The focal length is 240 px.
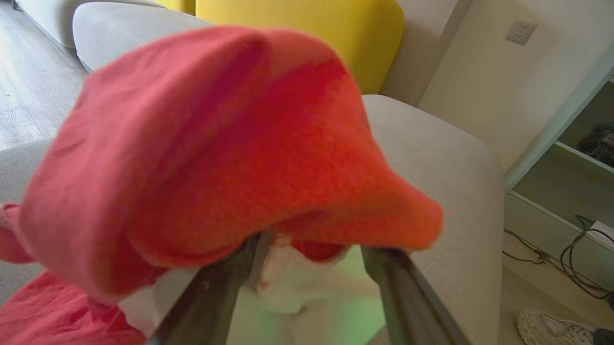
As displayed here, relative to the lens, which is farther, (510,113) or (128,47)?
(510,113)

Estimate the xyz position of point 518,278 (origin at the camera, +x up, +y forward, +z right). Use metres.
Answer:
(-0.425, 0.932, 0.850)

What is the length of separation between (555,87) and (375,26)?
759 millimetres

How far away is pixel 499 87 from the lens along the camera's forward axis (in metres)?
0.98

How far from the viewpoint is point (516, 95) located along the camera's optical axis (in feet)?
3.14

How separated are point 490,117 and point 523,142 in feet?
0.55

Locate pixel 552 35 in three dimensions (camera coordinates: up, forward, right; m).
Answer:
(0.506, 0.830, 0.908)

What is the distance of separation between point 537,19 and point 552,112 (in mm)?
359

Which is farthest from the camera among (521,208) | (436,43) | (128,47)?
(521,208)

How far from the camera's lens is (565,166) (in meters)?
0.91

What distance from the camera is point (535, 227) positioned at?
102.2 centimetres

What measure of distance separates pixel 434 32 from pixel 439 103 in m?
0.34

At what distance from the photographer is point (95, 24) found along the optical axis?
2.655 feet

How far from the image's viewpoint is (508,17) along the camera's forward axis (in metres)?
0.89

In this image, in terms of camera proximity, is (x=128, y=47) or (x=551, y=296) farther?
(x=551, y=296)

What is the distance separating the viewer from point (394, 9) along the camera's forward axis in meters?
0.77

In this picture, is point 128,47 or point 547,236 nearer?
point 128,47

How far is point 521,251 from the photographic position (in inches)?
40.99

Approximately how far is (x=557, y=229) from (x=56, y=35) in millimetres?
2499

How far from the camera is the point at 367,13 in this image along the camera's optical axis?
28.65 inches

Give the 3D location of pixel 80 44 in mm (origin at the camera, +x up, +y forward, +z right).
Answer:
(534, 948, -946)

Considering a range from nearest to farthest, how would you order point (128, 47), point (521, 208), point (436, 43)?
point (128, 47) < point (436, 43) < point (521, 208)

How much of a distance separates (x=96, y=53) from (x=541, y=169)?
182.1cm
